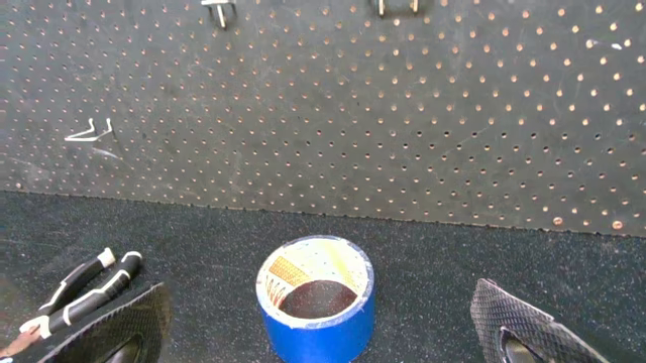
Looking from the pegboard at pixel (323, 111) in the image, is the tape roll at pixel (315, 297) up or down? down
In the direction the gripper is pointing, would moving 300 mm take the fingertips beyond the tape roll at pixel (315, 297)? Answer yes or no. yes
